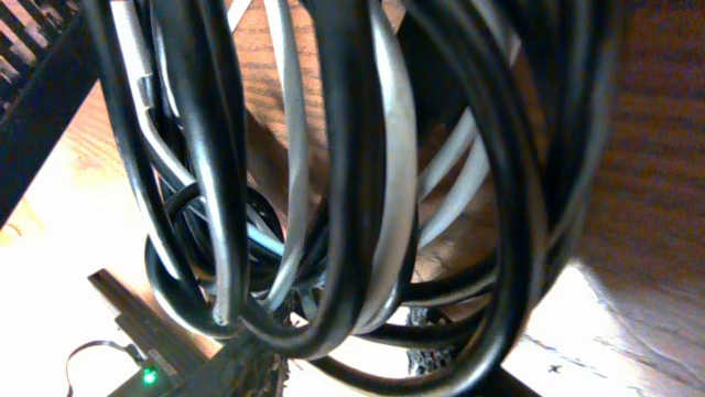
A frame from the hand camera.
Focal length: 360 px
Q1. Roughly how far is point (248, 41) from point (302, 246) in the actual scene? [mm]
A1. Somewhere around 53 millimetres.

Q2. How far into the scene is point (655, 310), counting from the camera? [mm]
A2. The depth is 58 millimetres.

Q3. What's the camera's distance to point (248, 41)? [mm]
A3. Maybe 89 millimetres.

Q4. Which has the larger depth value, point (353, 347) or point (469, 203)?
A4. Point (353, 347), I'd say.

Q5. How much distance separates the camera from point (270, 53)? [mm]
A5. About 87 millimetres from the camera.

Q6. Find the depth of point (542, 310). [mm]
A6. That's 71 millimetres.

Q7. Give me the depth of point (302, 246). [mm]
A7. Estimated at 85 millimetres.

